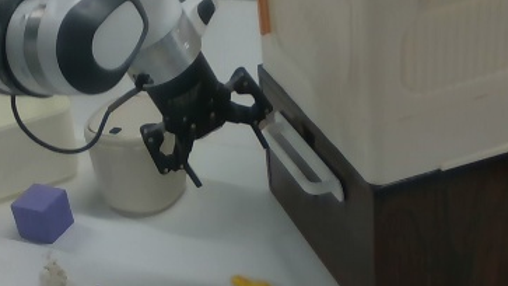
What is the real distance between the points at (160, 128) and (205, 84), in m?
0.082
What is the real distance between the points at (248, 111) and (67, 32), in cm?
29.6
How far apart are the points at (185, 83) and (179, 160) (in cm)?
11.7
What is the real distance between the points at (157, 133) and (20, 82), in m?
0.196
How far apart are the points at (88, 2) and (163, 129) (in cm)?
22.5
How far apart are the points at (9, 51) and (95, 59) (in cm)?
9.2
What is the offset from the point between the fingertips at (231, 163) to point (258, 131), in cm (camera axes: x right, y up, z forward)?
2.9, 3.7, -3.1
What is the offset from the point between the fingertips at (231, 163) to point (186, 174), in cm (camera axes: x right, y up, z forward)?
-5.4, -1.4, -1.5
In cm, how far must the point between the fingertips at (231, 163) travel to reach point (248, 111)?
6.9
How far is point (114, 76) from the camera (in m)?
0.798
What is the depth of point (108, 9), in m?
0.775
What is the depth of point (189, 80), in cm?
89.8
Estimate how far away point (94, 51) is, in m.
0.770
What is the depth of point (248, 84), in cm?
94.8
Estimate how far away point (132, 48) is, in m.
0.800
